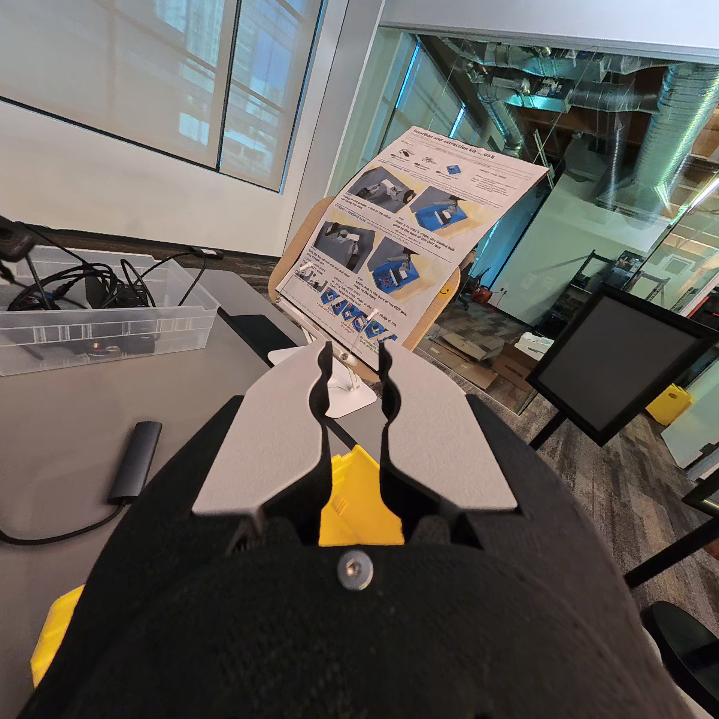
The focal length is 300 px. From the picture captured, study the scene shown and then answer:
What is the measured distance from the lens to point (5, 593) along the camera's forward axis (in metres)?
0.24

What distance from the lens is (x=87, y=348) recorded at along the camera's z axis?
43.9 cm

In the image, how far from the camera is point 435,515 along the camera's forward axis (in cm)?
6.5

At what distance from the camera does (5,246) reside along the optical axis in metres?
0.35

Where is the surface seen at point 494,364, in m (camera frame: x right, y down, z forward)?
(1.513, 0.061, 3.371)

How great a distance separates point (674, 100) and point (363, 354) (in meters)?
4.31

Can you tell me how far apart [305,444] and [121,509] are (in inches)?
14.37

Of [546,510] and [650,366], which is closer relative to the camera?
[546,510]

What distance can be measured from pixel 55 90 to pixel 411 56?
3.61 metres

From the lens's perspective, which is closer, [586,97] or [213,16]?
[213,16]

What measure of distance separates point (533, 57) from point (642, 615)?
13.453ft

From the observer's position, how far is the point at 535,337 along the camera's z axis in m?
3.39

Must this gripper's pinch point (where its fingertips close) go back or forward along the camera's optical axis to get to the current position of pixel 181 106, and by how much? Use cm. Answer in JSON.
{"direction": "forward", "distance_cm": 224.8}

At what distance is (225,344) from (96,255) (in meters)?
0.26

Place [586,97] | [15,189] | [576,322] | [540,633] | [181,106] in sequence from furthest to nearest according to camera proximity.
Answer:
[586,97], [181,106], [15,189], [576,322], [540,633]

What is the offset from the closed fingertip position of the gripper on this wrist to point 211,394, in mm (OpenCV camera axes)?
(-245, 66, 357)

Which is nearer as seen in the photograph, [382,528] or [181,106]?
[382,528]

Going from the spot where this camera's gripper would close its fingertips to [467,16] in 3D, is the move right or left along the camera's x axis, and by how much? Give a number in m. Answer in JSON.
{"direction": "right", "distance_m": 0.822}

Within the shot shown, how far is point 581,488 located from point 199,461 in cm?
262.5

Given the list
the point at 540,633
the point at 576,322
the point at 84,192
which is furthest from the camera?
the point at 84,192

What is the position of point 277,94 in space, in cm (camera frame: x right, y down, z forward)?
(-76.9, -247.4, 282.1)

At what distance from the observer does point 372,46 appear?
2902mm

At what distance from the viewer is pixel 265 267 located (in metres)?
3.40

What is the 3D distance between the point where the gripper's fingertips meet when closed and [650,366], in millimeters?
789

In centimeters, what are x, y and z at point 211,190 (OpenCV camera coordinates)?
(-137.8, -158.1, 281.4)

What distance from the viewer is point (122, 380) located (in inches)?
18.05

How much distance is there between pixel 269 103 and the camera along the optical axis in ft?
9.24
